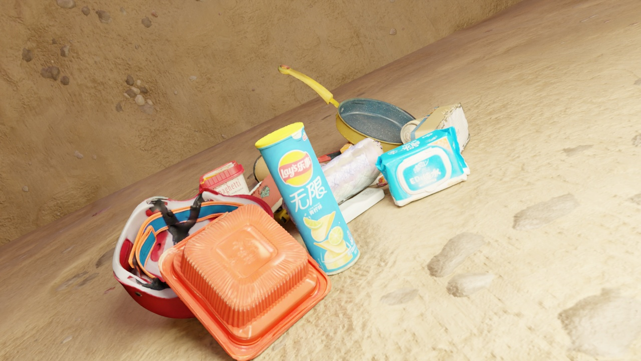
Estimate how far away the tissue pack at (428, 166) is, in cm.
75.8
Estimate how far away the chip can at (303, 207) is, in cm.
64.7
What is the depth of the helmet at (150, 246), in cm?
72.1
